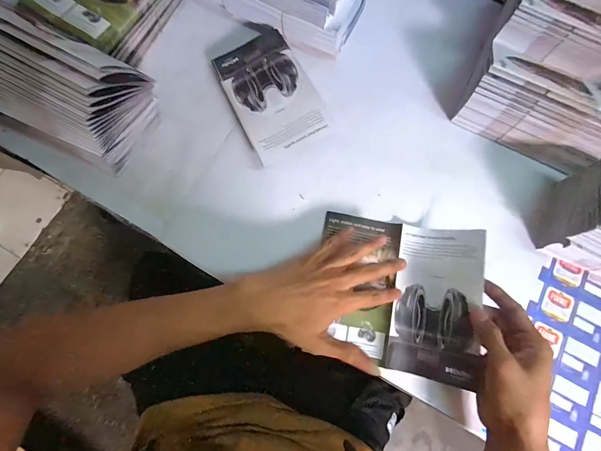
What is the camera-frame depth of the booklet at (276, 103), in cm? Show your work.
Opposite edges: (245, 24), (311, 137)
Real size parallel to the image plane ~ 17.6 cm
Size in the image = sqrt((311 - 245)**2 + (137 - 24)**2) = 131 px
Focal length ~ 310 px
Depth = focal length * real size / size in the image = 310 * 17.6 / 131 = 41.6 cm
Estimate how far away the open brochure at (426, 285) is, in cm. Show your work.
Opposite edges: (327, 212), (474, 391)
Real size parallel to the image plane ~ 27.3 cm
Size in the image = sqrt((474 - 327)**2 + (391 - 212)**2) = 232 px
Depth = focal length * real size / size in the image = 310 * 27.3 / 232 = 36.5 cm
